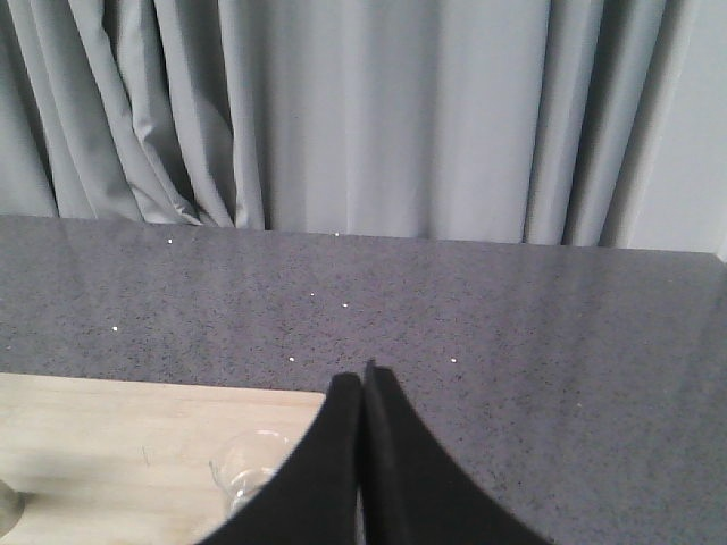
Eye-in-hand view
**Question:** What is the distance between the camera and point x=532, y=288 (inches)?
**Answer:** 25.1

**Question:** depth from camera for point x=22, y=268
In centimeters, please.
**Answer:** 65.7

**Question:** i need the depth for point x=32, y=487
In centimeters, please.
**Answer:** 38.6

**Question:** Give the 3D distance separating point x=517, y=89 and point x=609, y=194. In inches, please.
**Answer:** 7.4

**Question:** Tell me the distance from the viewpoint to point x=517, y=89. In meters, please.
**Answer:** 0.630

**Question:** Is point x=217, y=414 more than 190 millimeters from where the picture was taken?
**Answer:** Yes.

